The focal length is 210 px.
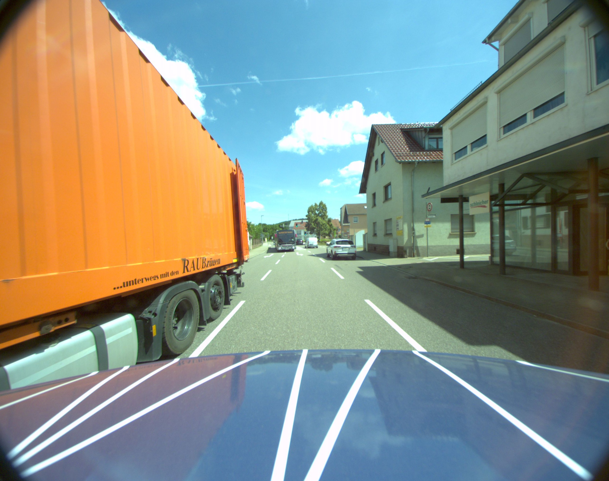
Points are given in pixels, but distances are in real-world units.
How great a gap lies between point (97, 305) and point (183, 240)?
5.19 feet

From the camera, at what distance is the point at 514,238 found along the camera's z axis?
881cm

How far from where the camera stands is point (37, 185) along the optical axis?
1505 mm

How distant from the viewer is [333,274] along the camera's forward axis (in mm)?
10328

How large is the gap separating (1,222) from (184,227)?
6.90 feet

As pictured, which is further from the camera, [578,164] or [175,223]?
[578,164]

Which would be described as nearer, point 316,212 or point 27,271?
point 27,271

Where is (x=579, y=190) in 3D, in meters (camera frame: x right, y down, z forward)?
(7.87, -1.50, 6.14)

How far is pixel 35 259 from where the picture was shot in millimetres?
1463

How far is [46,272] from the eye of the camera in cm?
152

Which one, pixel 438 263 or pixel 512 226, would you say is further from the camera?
pixel 438 263

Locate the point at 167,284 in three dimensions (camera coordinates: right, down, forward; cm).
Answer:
(-184, 56, 286)

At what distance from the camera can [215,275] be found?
4836 mm

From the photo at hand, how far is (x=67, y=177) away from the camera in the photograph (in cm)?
173

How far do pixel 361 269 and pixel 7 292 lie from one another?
1143 cm

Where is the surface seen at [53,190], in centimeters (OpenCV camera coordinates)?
(-189, -39, 160)

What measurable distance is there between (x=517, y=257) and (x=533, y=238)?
1.89 metres

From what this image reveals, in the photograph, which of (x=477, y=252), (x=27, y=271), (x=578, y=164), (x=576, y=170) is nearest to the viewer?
(x=27, y=271)

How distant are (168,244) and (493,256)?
1266 cm

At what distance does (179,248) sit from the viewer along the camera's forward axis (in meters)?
3.17

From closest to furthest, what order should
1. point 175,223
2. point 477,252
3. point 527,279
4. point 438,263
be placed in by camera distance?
point 175,223, point 527,279, point 438,263, point 477,252

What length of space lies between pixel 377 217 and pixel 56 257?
20.8m

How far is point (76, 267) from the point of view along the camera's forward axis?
1.75m
